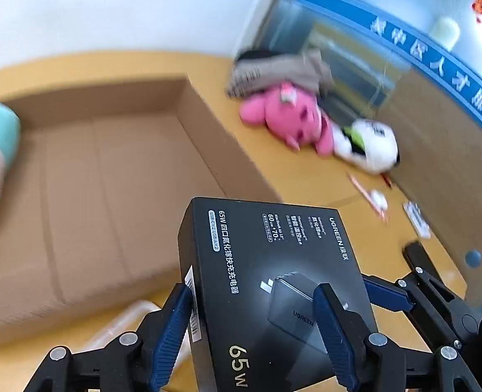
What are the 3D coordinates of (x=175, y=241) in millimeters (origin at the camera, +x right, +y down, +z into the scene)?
(-82, 55, 308)

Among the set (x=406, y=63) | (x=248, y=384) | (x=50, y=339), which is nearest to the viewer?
(x=248, y=384)

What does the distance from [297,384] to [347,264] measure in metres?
0.074

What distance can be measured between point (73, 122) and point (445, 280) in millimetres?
901

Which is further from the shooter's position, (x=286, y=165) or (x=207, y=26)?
(x=207, y=26)

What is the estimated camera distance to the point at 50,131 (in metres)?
0.351

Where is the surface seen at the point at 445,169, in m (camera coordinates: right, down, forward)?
(0.587, -0.096, 0.563)

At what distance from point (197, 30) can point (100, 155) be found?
0.760 metres

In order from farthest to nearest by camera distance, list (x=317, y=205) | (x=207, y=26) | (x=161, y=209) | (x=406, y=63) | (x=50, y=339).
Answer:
(x=207, y=26), (x=406, y=63), (x=317, y=205), (x=161, y=209), (x=50, y=339)

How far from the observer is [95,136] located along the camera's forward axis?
1.253ft

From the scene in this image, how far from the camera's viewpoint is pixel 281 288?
0.376 ft

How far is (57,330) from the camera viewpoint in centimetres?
18.2

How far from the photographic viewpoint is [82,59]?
23.39 inches

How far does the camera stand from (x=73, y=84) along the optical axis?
32.7 cm

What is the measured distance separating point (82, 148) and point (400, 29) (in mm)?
891

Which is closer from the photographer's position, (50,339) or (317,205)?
(50,339)

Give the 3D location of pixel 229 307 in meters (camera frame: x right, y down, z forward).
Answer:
(-0.005, 0.047, 0.102)

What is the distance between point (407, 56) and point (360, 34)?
19.1cm

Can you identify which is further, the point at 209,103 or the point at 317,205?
the point at 209,103

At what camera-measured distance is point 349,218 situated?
0.474m

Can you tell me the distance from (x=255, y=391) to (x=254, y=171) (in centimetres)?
27.0

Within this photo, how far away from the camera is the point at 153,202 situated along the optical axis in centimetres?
33.5

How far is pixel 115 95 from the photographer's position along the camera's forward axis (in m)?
0.395
